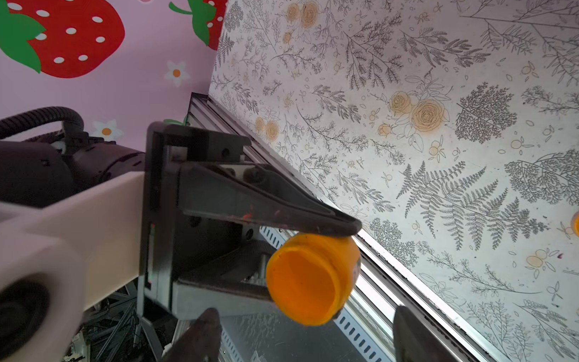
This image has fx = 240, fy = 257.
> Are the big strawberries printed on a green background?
No, the background behind the strawberries is pink.
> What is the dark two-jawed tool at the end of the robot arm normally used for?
Grasping and holding objects
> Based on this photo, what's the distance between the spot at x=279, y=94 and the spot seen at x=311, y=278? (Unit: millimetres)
approximately 434 mm
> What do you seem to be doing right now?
I seem to be holding a small hollow orange-yellow object in a gripper above a patterned surface.
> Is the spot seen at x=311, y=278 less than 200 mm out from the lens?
yes
